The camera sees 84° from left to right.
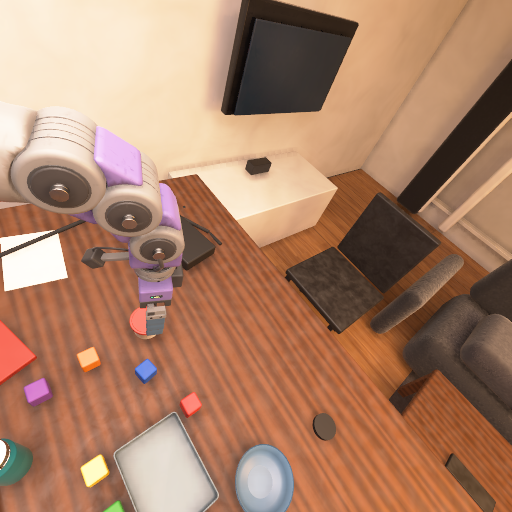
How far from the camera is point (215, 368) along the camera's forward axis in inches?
34.52

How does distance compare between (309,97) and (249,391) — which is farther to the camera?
(309,97)

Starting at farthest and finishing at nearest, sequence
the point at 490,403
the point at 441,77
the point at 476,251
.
the point at 476,251, the point at 441,77, the point at 490,403

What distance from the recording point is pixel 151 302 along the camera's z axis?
17.96 inches

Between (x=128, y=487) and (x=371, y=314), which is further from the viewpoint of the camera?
(x=371, y=314)

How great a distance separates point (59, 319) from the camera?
0.84m

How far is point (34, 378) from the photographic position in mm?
732

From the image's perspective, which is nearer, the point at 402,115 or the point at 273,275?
the point at 273,275

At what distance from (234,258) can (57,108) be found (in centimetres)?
91.7

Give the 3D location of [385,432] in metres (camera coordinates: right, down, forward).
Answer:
(0.409, 0.557, 0.900)

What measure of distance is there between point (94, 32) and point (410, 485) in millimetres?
1938

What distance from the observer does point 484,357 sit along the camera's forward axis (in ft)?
5.24

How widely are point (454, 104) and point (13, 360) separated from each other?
3750 millimetres

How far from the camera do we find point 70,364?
2.542 feet

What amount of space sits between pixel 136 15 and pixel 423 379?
7.562 ft

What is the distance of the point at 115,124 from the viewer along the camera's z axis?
4.793ft

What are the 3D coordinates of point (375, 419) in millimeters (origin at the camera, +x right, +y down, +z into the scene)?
(385, 526, 918)

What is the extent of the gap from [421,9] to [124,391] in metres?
3.18

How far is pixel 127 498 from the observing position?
641 millimetres

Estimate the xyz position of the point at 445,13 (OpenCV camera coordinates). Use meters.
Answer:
(1.627, -2.083, 2.448)

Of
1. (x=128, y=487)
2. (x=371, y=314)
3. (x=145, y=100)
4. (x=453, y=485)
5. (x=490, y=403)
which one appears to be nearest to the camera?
(x=128, y=487)

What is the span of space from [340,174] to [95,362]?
3.37 meters

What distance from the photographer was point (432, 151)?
3079mm
